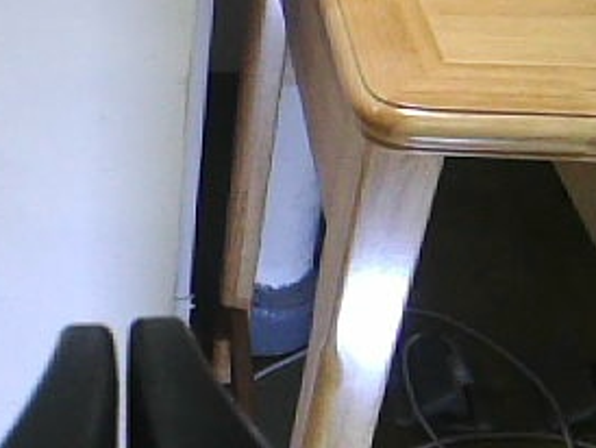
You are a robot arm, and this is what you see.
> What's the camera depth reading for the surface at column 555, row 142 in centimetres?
51.3 centimeters
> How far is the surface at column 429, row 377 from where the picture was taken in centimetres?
141.3 centimeters
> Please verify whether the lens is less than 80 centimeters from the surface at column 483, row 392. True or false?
False
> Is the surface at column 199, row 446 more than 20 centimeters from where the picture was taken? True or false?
False
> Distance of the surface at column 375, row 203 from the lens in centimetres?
55.6 centimeters
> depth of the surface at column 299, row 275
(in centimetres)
132.5 centimeters
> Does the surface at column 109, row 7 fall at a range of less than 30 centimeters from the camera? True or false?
False
